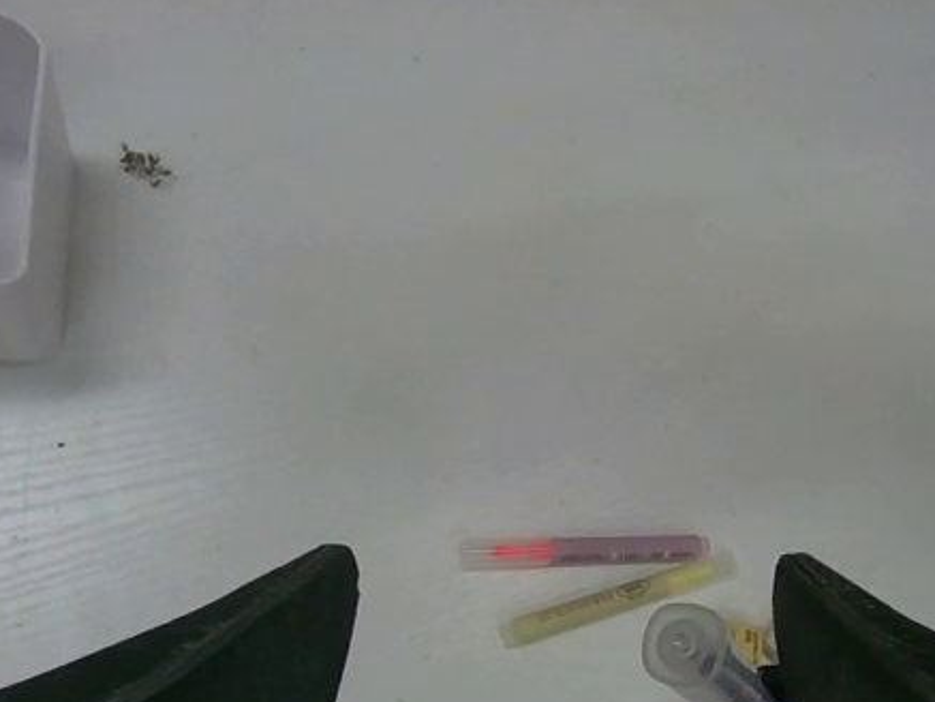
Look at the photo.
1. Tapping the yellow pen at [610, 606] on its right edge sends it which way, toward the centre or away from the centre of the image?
toward the centre
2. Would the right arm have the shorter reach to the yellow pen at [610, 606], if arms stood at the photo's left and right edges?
yes
